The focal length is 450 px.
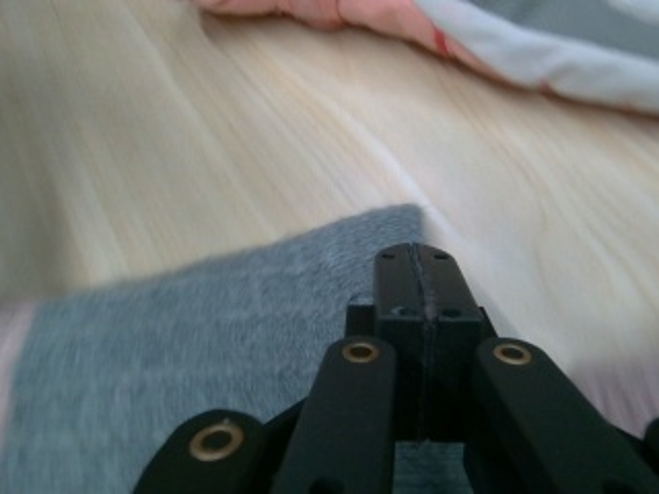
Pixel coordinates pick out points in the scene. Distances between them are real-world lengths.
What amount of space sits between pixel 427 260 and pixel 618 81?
0.082 meters

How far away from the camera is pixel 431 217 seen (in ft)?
0.422

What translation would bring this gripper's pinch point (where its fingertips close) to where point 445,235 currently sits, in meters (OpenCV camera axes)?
(0.015, -0.012, 0.015)

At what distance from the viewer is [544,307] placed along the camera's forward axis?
114mm

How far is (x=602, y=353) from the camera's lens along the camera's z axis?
4.21 inches

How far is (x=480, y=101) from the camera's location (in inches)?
5.64

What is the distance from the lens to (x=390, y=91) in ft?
0.491

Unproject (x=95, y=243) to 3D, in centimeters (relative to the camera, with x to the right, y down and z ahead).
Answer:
(-7.0, -0.1, 14.0)

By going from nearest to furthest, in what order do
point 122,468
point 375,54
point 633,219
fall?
point 122,468
point 633,219
point 375,54

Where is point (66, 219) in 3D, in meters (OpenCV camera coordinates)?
(-0.081, -0.009, 0.145)

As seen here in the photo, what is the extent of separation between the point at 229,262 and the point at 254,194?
0.025m

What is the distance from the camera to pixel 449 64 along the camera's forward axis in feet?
0.497

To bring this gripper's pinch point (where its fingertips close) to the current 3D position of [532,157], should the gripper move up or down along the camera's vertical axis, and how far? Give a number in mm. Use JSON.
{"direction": "up", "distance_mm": 36}

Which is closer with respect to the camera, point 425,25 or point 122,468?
point 122,468

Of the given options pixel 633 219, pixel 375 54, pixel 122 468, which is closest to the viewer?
pixel 122 468

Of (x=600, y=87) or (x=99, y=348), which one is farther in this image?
(x=600, y=87)

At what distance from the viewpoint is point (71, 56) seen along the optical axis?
0.177 metres

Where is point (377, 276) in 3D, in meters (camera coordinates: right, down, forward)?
(0.010, 0.006, 0.089)

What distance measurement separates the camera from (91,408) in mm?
96

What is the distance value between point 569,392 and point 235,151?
4.73 inches

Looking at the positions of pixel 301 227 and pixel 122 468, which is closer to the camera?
pixel 122 468

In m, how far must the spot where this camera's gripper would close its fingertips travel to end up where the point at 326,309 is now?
0.023

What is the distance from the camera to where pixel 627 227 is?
11.9 centimetres

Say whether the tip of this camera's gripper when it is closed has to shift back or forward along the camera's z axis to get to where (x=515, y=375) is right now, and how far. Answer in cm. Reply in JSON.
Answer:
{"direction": "back", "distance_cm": 4.8}

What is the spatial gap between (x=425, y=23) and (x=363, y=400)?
0.121 m

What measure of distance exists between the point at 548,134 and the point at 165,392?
12.8 centimetres

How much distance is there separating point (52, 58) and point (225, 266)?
0.390 ft
